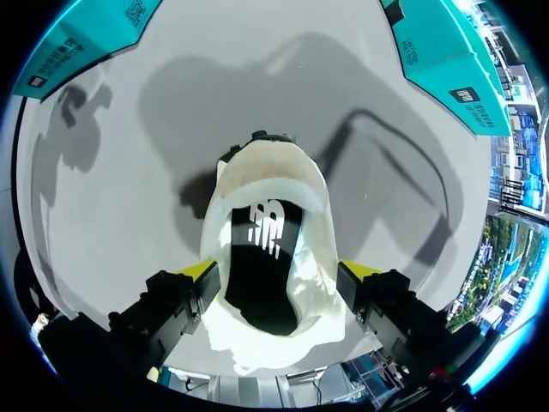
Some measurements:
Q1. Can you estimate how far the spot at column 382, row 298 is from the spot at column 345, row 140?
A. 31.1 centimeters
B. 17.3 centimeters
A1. B. 17.3 centimeters

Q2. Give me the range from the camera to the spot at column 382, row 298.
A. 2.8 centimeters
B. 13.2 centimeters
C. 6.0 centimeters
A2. C. 6.0 centimeters

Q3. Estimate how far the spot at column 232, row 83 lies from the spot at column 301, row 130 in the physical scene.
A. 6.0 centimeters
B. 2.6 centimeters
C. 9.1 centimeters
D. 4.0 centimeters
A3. C. 9.1 centimeters

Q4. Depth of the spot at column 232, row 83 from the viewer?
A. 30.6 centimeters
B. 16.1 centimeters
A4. B. 16.1 centimeters

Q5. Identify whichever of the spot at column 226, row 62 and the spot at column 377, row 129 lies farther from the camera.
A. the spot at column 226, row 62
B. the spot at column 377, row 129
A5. B. the spot at column 377, row 129

